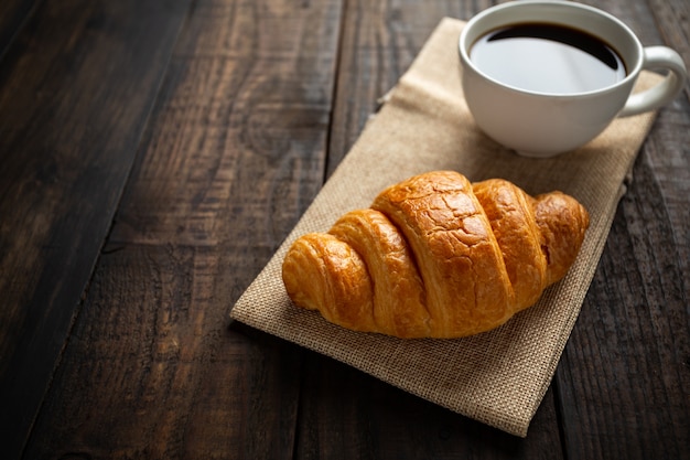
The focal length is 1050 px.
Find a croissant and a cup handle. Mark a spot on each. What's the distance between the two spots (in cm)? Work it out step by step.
Croissant: pixel (437, 257), depth ≈ 47.1 cm
Cup handle: pixel (661, 87), depth ≈ 56.4 cm
Difference in the image plane ≈ 15.6 cm
Depth difference = 56.4 − 47.1 = 9.3 cm
Straight-line distance = √(difference in the image plane² + depth difference²) = √(15.6² + 9.3²) = 18.2 cm
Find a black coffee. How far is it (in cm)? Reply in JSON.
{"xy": [547, 59], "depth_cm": 56.6}
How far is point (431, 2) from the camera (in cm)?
71.7
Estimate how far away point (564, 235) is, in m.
0.50
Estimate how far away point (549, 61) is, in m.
0.56
